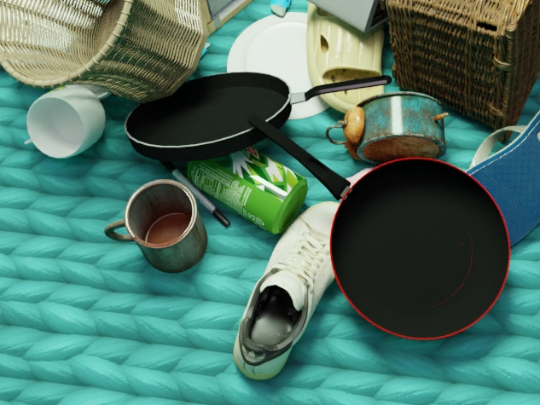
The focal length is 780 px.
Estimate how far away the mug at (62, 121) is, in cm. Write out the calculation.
Opposite edges: (26, 121), (105, 121)
Physical span parallel to the image plane ≈ 11.1 cm
Apparent span = 105 − 26 = 79 px
Distance = focal length × physical span ÷ apparent span = 780 × 11.1 ÷ 79 = 109.6 cm
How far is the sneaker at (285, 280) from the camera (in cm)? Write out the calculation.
Opposite edges: (336, 202), (246, 376)
Physical span parallel to the image plane ≈ 23.8 cm
Apparent span = √((336 − 246)² + (376 − 202)²) = 196 px
Distance = focal length × physical span ÷ apparent span = 780 × 23.8 ÷ 196 = 94.7 cm
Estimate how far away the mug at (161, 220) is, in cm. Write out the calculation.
Opposite edges: (128, 199), (205, 250)
Physical span parallel to the image plane ≈ 11.7 cm
Apparent span = √((205 − 128)² + (250 − 199)²) = 92 px
Distance = focal length × physical span ÷ apparent span = 780 × 11.7 ÷ 92 = 99.2 cm
